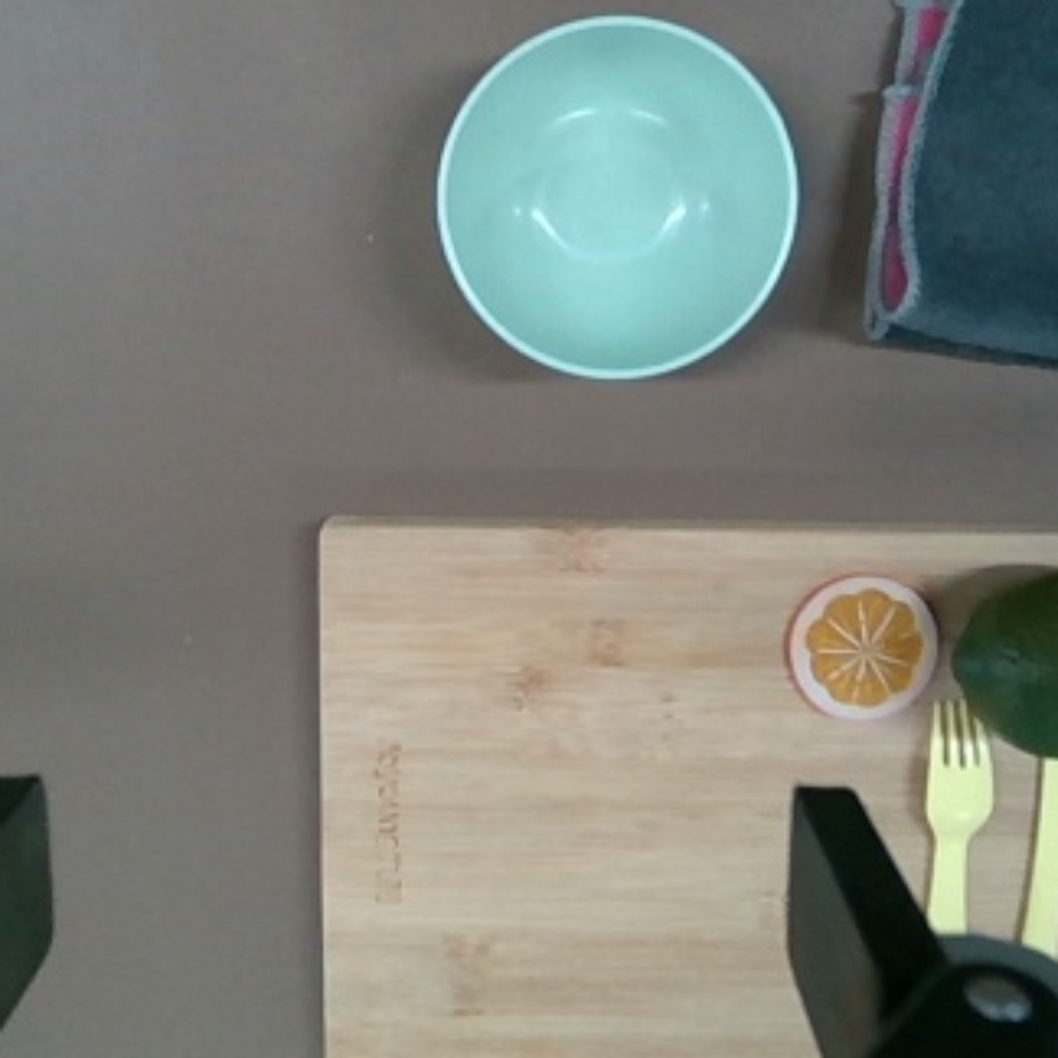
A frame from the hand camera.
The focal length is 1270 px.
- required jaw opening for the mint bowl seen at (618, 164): 118 millimeters
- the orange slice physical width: 56 millimeters
